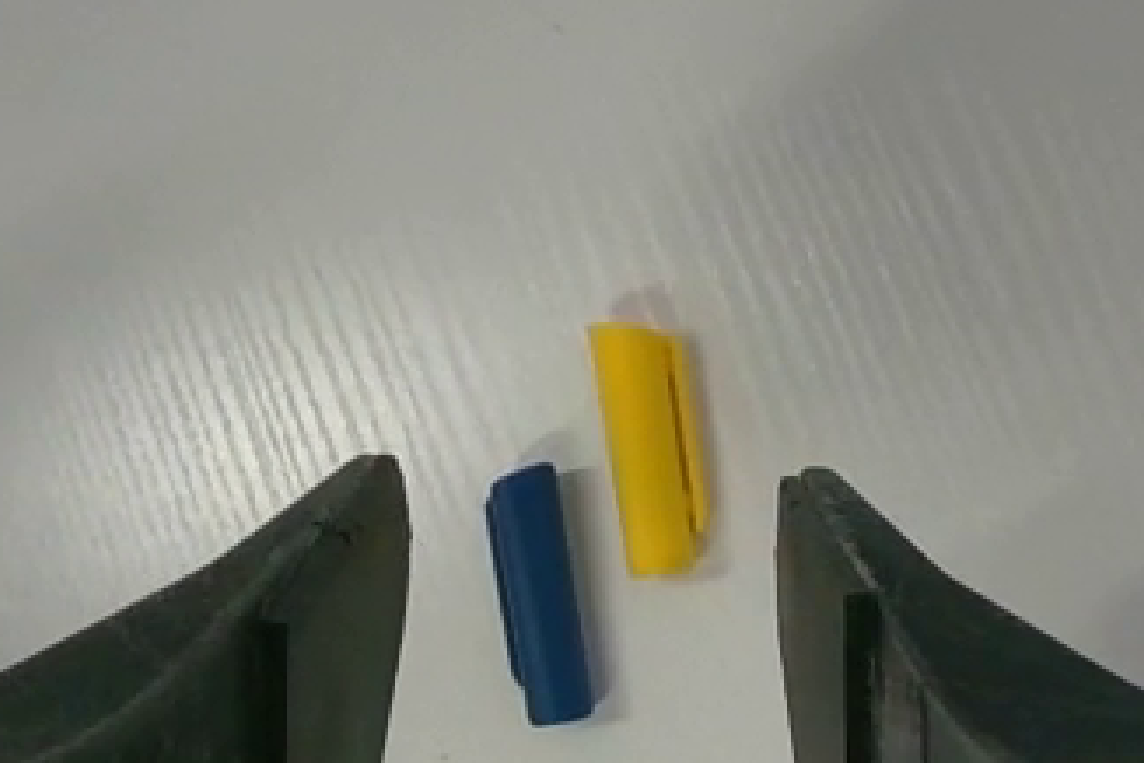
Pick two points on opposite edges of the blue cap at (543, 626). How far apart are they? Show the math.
True size ≈ 4.1 cm
Edges: (518, 470), (559, 722)
Size in pixels = √((559 − 518)² + (722 − 470)²) = 255 px
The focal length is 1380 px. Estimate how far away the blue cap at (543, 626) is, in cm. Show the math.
Depth = focal length × true size ÷ size in pixels = 1380 × 4.1 ÷ 255 = 22.2 cm
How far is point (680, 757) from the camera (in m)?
0.223
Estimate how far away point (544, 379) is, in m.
0.237
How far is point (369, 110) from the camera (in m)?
0.254
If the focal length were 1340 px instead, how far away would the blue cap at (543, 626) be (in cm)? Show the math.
Depth = focal length × true size ÷ size in pixels = 1340 × 4.1 ÷ 255 = 21.5 cm
